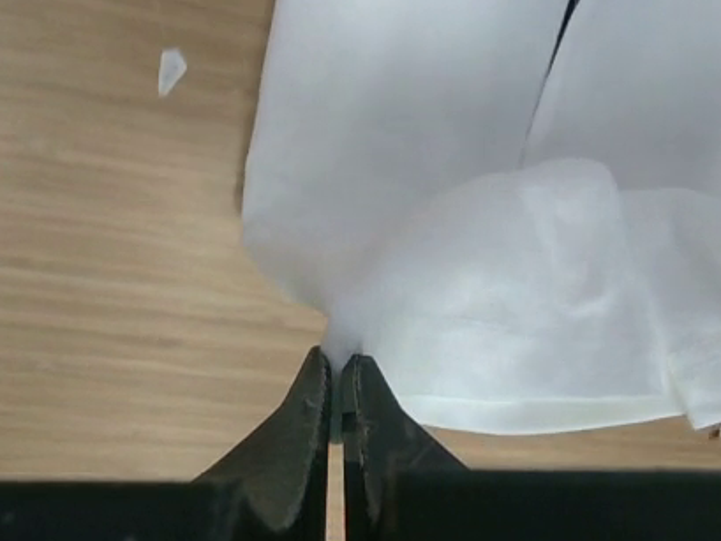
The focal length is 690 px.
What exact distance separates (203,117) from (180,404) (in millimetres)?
125

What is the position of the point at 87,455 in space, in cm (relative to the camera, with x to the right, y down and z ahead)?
(-11.9, 8.1, 29.8)

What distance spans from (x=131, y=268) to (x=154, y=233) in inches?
0.68

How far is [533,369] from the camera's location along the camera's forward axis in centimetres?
18.4

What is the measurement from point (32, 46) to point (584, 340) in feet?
0.645

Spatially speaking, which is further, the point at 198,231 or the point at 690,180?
the point at 690,180

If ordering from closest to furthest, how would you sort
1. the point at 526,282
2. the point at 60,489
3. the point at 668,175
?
the point at 60,489, the point at 526,282, the point at 668,175

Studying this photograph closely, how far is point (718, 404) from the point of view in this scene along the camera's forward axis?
0.195 m

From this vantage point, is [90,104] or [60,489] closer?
[60,489]

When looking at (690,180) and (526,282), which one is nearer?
(526,282)

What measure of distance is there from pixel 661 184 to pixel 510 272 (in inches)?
6.32

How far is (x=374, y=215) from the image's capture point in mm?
279

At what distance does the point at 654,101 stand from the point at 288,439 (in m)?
0.249

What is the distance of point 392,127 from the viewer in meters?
0.265

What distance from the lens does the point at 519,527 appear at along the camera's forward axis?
1.27 inches

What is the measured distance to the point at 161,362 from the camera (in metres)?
0.286

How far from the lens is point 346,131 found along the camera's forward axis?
0.859 feet

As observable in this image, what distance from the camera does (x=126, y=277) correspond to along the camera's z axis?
268 millimetres

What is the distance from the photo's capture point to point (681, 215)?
0.668 ft

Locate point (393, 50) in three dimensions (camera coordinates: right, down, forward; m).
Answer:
(0.012, -0.080, 0.252)

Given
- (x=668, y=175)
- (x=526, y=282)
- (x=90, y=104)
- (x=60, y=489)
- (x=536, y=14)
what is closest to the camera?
(x=60, y=489)

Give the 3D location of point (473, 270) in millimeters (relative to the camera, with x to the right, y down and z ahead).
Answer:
(28, 0, 173)
